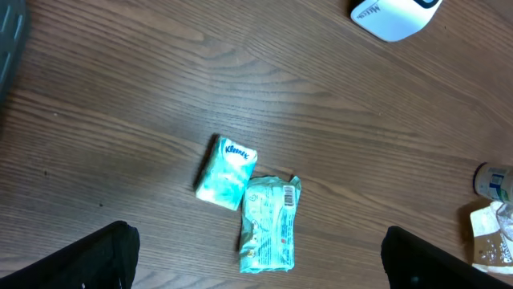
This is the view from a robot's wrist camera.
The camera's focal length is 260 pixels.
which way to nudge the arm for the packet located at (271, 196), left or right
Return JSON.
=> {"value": "right"}
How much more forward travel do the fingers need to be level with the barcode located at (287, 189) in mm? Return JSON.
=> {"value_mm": 202}
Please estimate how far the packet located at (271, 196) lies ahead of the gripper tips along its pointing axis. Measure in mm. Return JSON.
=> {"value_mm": 191}
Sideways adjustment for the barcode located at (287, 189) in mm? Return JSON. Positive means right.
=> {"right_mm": 39}
